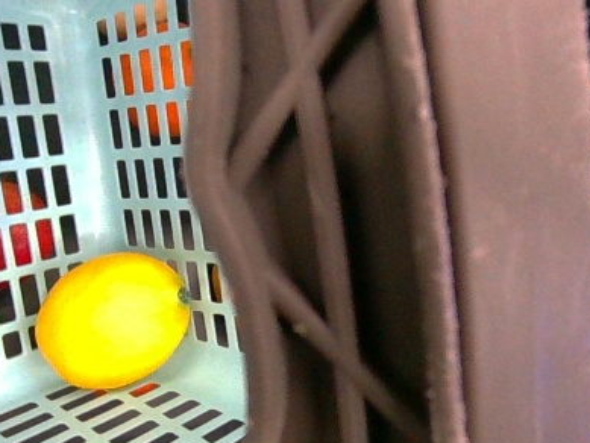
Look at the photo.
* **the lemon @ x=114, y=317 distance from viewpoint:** 0.290m.
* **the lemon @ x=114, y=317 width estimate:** 0.073m.
